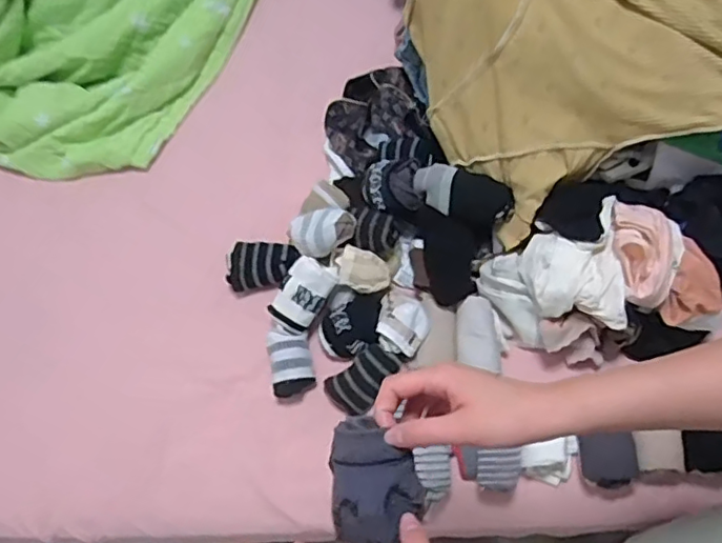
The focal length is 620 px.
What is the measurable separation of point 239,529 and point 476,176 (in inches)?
20.51

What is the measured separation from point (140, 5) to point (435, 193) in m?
0.542

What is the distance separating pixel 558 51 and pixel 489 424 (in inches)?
17.68

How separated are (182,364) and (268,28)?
0.570 metres

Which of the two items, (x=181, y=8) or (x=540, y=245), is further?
(x=181, y=8)

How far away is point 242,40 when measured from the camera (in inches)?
40.21

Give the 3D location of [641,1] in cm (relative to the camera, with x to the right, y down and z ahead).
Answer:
(29.0, -27.8, 62.4)

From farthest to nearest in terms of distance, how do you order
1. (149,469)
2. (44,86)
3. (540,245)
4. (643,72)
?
(44,86) > (149,469) > (540,245) > (643,72)

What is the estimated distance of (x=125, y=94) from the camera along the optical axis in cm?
92.4

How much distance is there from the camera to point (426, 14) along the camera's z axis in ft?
2.390

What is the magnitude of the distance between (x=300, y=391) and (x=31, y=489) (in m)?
0.341

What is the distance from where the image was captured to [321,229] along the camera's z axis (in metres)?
0.750

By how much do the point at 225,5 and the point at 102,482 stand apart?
721 millimetres

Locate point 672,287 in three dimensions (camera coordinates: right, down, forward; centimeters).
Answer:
(35.5, 1.9, 69.2)

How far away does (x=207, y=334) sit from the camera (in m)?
0.816

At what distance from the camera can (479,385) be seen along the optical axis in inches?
16.24

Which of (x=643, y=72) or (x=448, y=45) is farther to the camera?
(x=448, y=45)

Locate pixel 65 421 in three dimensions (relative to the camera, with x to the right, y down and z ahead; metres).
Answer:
(-0.360, 0.183, 0.787)

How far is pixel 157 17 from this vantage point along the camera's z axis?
3.159ft

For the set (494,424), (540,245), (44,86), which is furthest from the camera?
(44,86)

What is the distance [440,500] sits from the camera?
728 millimetres

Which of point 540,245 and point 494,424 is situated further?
point 540,245

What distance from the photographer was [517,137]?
0.743m
